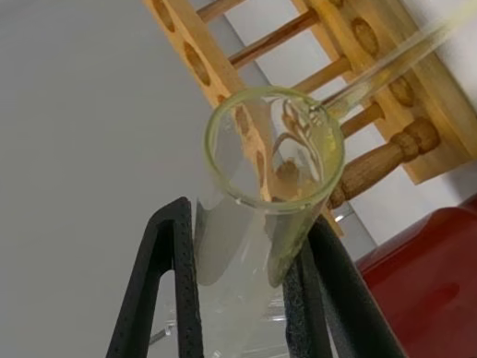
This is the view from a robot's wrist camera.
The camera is 15.0 cm above the table.
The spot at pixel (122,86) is 10.1 cm above the table.
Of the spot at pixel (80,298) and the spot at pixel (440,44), the spot at pixel (440,44) is lower.
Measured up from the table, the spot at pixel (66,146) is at 16.4 cm.
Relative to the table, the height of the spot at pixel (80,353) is 24.4 cm.
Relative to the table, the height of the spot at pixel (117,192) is 15.1 cm.
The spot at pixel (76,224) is 19.2 cm above the table.
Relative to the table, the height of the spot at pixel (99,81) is 11.4 cm.
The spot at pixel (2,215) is 23.7 cm above the table.
